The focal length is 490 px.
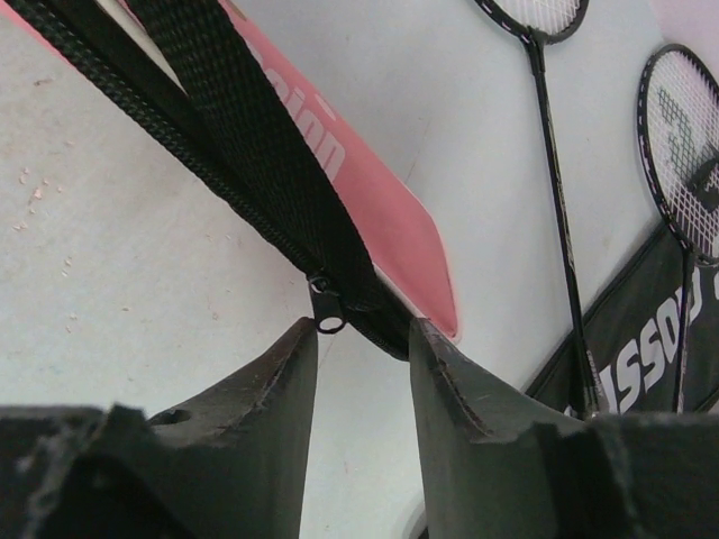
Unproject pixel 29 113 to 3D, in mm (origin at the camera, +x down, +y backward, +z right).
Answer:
(-52, -161, -110)

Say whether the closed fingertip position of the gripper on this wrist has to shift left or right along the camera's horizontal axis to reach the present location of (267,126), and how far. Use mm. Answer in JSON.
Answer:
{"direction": "left", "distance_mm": 21}

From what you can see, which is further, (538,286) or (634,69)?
(634,69)

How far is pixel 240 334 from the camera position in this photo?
20.1 centimetres

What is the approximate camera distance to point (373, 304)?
0.14 metres

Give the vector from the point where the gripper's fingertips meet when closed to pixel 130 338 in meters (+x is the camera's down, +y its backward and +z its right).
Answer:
(0.007, -0.026, -0.083)

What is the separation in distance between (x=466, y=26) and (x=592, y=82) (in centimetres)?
15.8

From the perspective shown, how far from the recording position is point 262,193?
0.12 metres

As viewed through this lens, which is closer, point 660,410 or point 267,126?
point 267,126

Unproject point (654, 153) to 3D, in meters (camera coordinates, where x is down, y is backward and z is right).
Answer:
(-0.109, -0.446, 0.276)

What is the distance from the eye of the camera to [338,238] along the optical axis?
12.6 centimetres

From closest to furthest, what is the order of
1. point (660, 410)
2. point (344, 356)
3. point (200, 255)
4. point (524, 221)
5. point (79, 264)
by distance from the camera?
point (79, 264), point (200, 255), point (344, 356), point (524, 221), point (660, 410)

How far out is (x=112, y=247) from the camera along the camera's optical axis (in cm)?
17.3

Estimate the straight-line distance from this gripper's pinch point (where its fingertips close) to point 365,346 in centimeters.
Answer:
9.2

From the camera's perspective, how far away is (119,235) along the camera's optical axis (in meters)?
0.17

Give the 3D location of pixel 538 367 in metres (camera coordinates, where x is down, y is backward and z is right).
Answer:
(0.066, -0.325, 0.121)

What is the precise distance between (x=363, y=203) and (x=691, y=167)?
47.8cm

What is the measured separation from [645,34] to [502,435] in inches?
21.63

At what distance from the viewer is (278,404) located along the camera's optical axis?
0.09 m

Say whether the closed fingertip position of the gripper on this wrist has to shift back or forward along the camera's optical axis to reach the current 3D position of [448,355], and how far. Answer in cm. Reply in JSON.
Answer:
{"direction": "back", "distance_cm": 4.2}

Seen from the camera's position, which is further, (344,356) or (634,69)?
(634,69)

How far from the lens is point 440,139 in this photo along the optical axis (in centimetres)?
28.1

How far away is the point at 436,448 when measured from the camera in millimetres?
94

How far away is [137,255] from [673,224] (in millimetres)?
462

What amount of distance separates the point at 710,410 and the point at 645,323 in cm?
17.3

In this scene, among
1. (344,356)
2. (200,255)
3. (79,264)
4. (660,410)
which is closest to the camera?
(79,264)

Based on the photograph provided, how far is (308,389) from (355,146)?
3.01 inches
